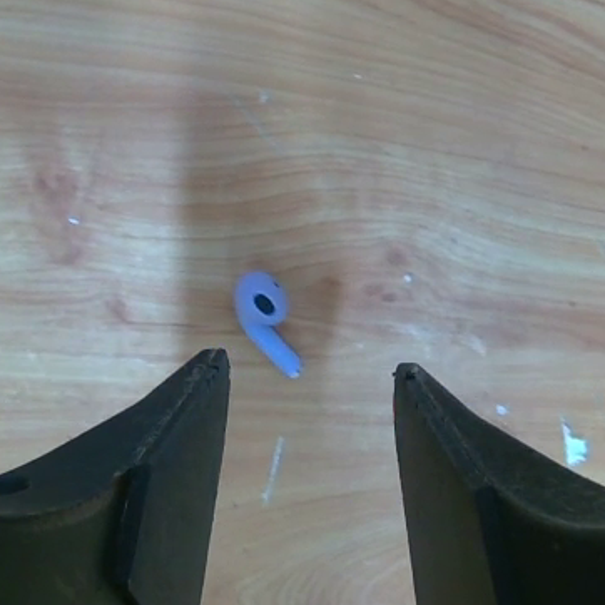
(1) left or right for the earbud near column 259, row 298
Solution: left
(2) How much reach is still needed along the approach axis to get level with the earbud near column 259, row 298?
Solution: 3.4 cm
